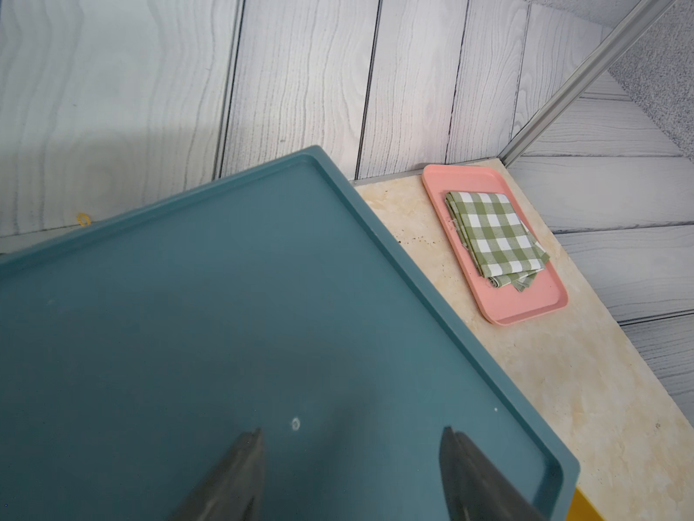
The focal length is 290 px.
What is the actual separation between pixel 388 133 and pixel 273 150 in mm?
190

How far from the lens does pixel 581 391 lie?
0.47 m

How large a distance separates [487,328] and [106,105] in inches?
20.47

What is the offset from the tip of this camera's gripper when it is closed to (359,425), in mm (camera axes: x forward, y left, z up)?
(26, -6, -9)

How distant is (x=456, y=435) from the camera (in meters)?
0.09

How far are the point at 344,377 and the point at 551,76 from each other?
683 mm

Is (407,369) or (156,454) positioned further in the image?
(407,369)

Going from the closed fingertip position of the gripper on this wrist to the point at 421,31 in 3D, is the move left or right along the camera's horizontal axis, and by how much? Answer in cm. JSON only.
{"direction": "right", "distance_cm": 8.7}

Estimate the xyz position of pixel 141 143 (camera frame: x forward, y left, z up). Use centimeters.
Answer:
(28.6, 20.0, 10.5)

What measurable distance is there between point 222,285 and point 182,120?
0.769ft

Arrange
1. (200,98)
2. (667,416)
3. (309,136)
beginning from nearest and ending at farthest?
1. (200,98)
2. (309,136)
3. (667,416)

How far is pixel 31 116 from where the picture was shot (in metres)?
0.23

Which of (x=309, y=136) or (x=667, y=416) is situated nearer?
(x=309, y=136)

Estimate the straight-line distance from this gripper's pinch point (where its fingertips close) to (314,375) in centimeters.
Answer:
3.5

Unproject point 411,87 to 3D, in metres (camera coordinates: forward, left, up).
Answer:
(0.415, -0.090, 0.222)

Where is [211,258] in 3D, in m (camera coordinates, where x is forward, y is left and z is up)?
(0.137, 0.064, 0.000)

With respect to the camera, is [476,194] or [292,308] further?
[476,194]

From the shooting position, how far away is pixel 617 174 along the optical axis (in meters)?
0.59

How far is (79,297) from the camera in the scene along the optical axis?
0.380ft

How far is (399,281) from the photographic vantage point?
0.15m

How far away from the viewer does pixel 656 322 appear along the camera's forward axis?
1.923ft

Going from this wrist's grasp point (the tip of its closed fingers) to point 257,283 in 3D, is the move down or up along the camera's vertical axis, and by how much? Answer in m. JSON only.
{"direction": "up", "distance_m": 0.045}

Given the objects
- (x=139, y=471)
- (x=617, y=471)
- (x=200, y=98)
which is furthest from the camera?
(x=617, y=471)

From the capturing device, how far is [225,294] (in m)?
0.13

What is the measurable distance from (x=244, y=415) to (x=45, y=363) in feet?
0.24

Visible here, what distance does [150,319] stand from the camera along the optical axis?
0.12m

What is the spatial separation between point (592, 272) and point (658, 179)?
0.652 ft
